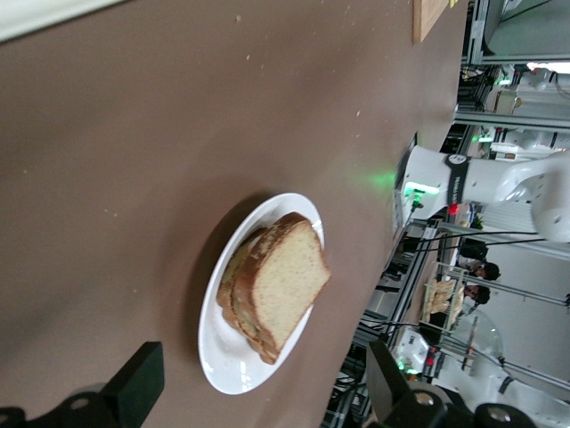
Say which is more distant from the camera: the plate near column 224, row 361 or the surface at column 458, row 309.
The surface at column 458, row 309.
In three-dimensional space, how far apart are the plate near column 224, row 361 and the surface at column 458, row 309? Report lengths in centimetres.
169.6 centimeters.
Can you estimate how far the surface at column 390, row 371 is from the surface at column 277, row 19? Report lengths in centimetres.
33.3 centimeters.
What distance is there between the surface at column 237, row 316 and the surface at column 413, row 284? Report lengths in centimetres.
138.8 centimeters.
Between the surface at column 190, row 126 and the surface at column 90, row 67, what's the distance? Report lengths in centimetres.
8.4 centimeters.
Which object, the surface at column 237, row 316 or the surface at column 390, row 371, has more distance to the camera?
The surface at column 237, row 316.
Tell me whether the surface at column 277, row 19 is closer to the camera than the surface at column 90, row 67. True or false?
False.
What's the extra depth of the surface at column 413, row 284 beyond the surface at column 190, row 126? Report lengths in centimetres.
128.2 centimeters.
